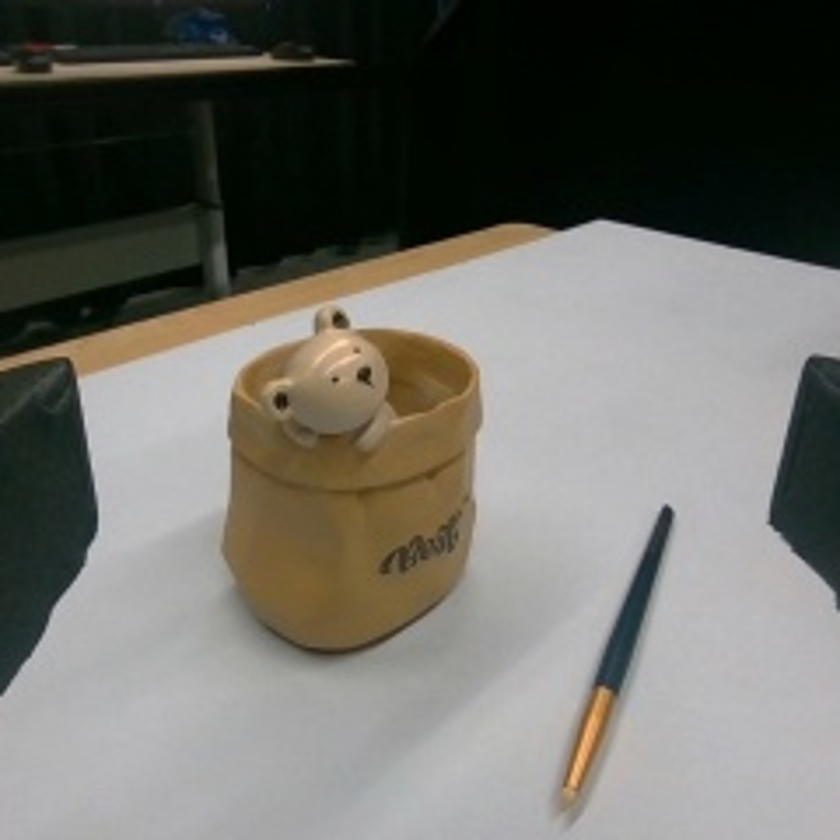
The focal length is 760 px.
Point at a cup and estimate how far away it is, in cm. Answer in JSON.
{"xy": [348, 488], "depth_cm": 21.0}
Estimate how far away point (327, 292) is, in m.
0.59
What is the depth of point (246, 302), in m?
0.57
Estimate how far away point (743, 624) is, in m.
0.25
